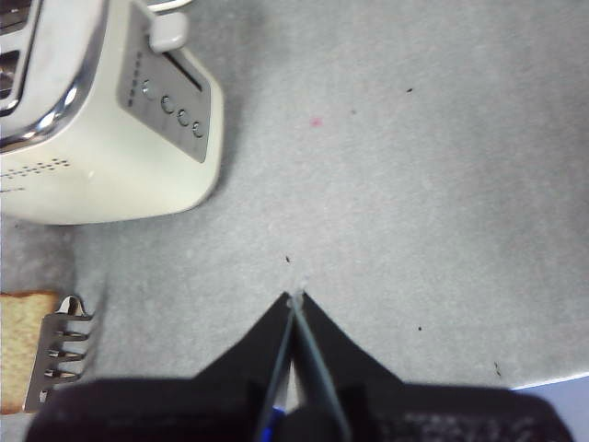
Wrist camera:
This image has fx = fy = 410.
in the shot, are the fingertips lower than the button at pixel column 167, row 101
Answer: yes
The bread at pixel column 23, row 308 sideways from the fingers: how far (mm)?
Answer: left by 279 mm
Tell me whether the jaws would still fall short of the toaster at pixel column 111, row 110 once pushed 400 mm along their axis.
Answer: no
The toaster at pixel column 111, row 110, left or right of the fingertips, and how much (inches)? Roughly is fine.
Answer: left by 5 in
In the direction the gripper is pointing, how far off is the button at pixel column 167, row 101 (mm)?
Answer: 217 mm
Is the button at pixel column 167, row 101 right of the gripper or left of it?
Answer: left
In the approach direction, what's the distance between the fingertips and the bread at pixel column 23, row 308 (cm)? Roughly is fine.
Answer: 24 cm
